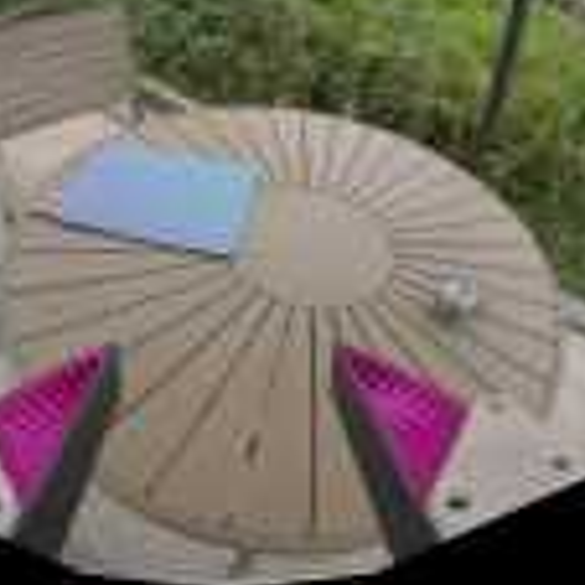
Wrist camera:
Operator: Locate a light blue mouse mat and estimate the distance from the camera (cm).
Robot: [163, 204], 61 cm
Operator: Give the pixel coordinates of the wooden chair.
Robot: [54, 80]
